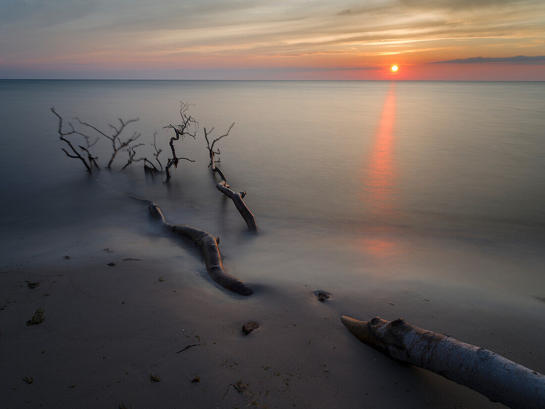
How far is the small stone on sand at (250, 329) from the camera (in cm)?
489.8
